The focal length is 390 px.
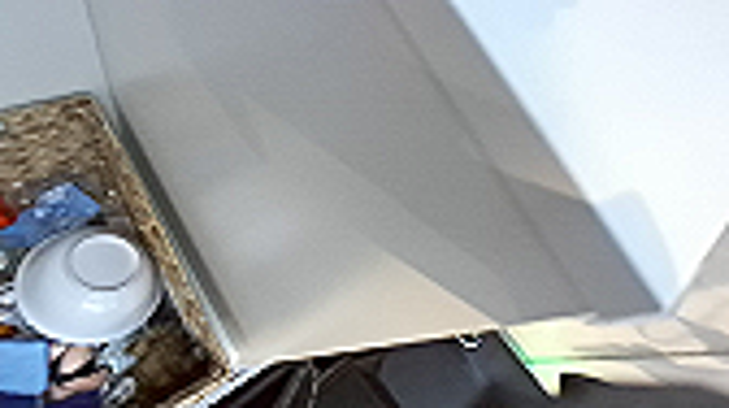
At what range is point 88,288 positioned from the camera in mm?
553

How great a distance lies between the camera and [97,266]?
0.564 meters

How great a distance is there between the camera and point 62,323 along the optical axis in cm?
54.3

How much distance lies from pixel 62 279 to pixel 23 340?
0.095m

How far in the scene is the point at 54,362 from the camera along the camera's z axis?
55.7 cm

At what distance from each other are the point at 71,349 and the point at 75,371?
0.034m

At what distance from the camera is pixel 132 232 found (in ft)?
2.060

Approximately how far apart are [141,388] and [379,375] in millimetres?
366

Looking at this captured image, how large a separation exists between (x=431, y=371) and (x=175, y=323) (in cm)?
42.1

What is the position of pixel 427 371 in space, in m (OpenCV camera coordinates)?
(0.109, 0.251, 0.624)

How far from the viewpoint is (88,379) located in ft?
1.853

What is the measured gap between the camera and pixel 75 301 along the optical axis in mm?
548

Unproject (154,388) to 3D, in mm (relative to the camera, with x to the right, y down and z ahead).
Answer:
(-315, 267, 595)

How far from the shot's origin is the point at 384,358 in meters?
0.620

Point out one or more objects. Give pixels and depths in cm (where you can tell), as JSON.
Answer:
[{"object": "woven basket", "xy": [162, 284]}, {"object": "white bowl", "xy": [88, 284], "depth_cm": 55.6}]
